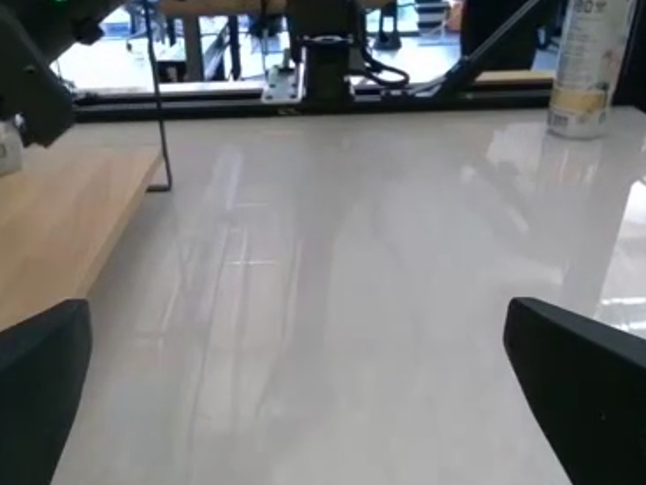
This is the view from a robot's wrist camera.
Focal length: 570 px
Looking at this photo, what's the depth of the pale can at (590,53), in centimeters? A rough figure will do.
62 centimeters

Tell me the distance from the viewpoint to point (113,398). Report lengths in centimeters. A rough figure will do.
31 centimeters

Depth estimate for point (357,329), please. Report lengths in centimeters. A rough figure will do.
37 centimeters

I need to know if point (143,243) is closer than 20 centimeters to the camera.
nope

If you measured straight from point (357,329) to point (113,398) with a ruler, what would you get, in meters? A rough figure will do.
0.15 meters

